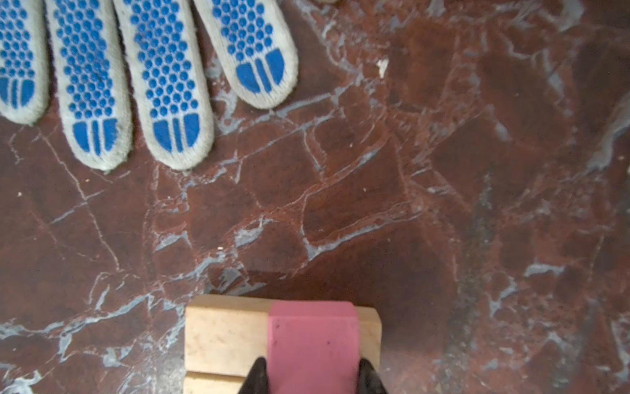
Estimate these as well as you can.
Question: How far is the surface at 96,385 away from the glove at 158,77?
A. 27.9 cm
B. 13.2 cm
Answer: B. 13.2 cm

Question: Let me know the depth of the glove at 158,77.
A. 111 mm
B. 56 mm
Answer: A. 111 mm

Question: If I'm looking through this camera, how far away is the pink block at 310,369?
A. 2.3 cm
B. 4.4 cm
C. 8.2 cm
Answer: C. 8.2 cm

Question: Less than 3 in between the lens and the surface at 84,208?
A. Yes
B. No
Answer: B. No

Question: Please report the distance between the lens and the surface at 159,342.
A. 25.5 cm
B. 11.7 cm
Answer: B. 11.7 cm

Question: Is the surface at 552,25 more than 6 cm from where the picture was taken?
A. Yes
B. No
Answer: A. Yes

